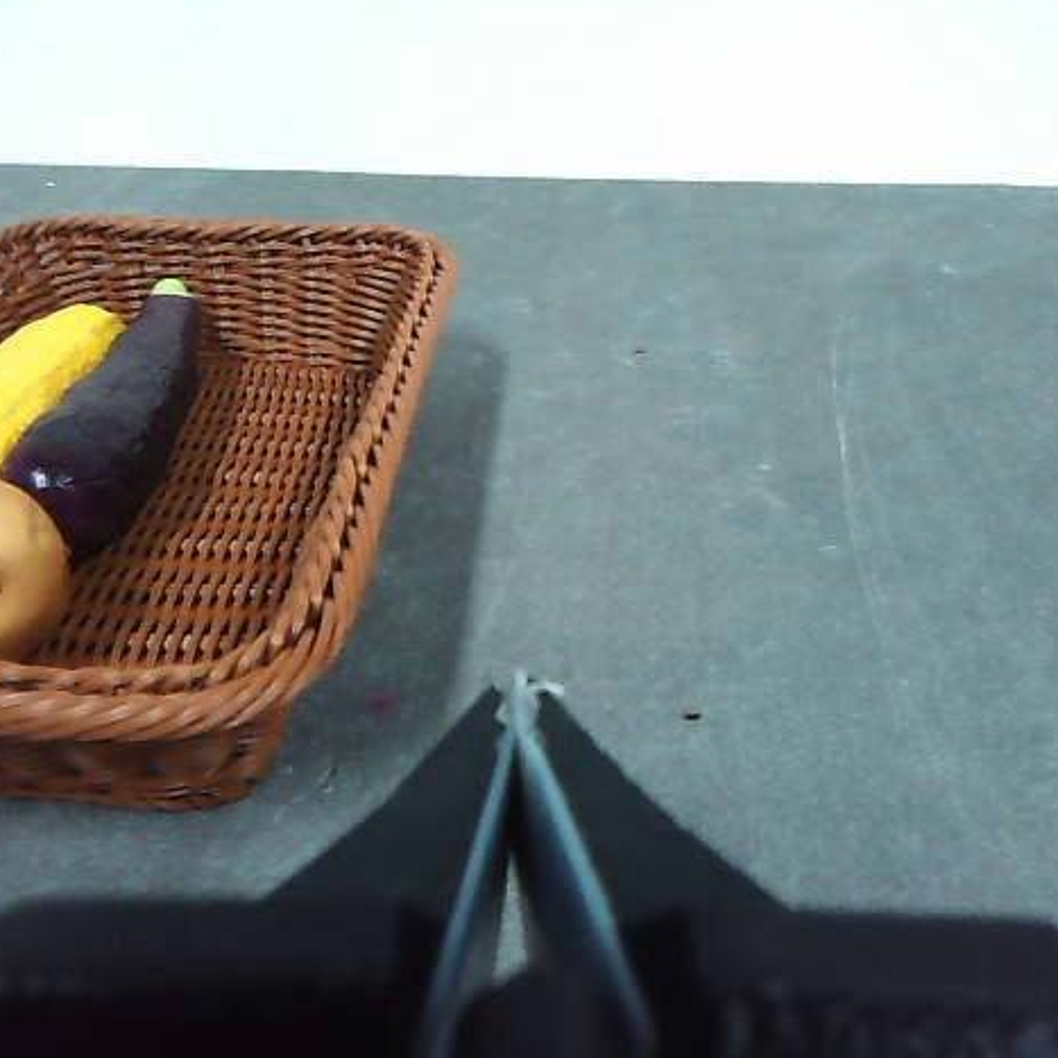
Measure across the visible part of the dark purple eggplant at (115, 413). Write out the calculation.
Actual size: about 4.0 cm
Opposite edges: (80, 381), (166, 459)
Apparent size = sqrt((166 - 80)^2 + (459 - 381)^2) = 116 px
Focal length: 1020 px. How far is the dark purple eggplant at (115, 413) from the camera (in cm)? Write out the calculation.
Depth = focal length * actual size / apparent size = 1020 * 4.0 / 116 = 35.2 cm
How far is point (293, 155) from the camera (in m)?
0.718
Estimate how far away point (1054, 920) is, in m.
0.243
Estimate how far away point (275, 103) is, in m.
0.698
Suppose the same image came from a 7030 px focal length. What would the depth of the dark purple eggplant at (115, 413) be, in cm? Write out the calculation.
Depth = focal length * actual size / apparent size = 7030 * 4.0 / 116 = 242.4 cm
